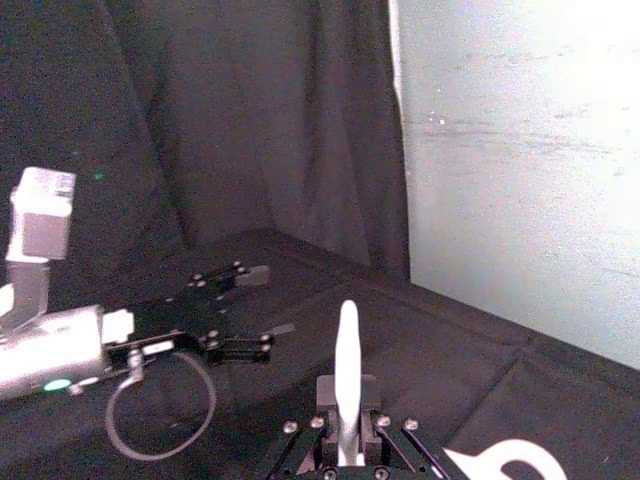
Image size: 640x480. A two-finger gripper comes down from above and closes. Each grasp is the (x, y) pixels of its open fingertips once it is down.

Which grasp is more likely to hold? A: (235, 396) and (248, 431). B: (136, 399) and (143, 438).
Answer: B

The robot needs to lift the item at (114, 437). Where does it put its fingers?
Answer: [[177, 442], [183, 468]]

